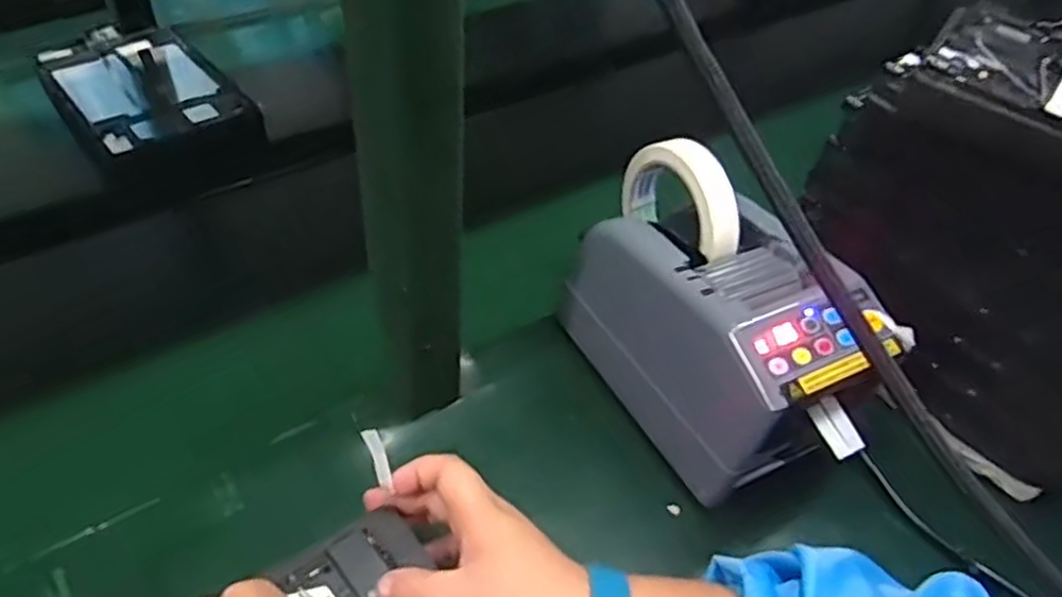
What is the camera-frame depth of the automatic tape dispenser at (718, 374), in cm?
49.2
